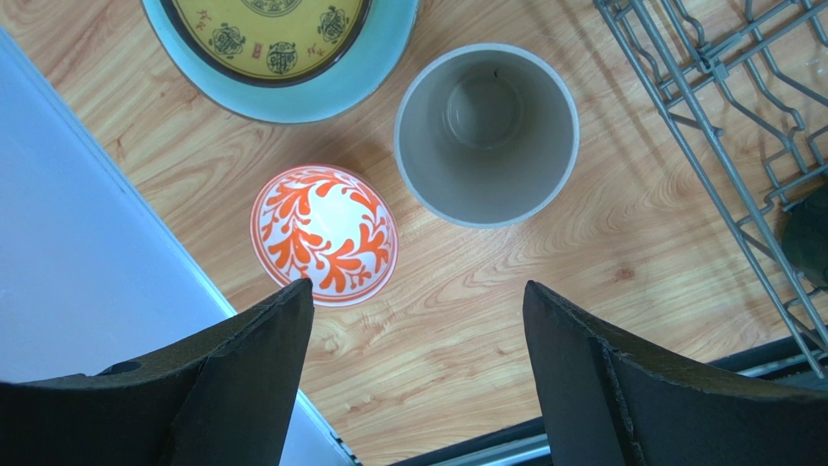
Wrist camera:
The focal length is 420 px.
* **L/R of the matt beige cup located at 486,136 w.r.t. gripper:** Right.
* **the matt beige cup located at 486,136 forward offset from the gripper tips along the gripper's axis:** 19 centimetres.
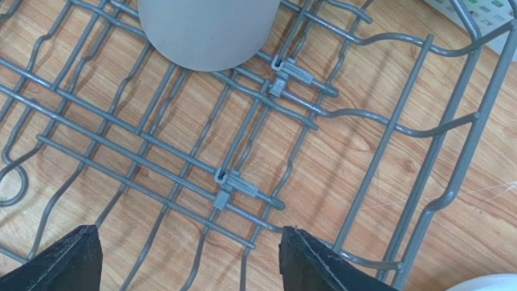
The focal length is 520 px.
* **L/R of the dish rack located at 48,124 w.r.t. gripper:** Left.
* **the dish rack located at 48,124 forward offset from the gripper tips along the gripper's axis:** 15 centimetres.
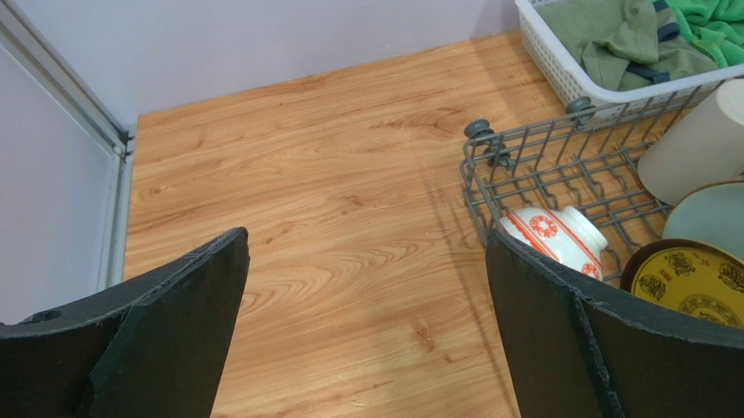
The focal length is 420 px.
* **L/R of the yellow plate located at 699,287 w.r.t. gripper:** Right.
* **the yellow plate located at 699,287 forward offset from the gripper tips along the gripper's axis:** 8 centimetres.
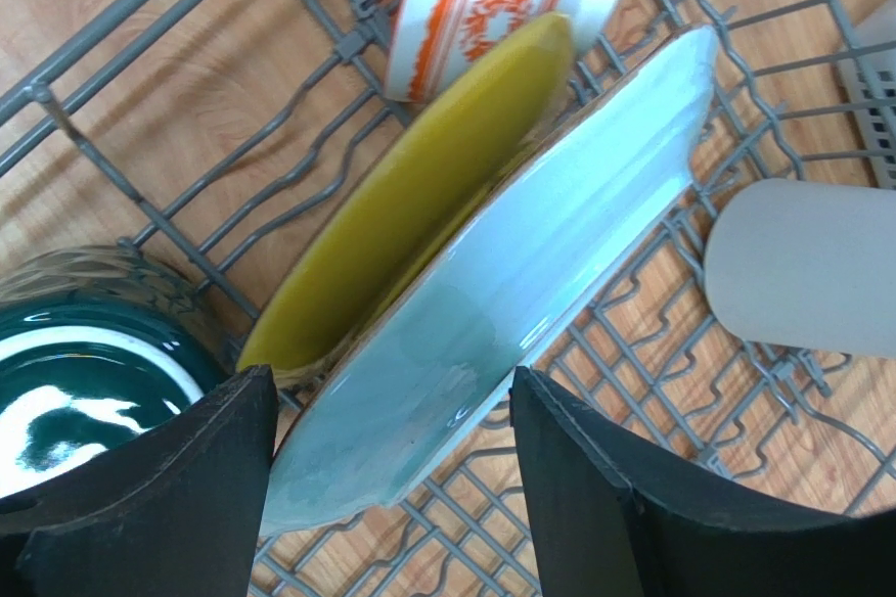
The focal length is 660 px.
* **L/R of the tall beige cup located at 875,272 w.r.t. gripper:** Right.
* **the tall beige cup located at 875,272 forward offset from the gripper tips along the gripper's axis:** 10 centimetres.
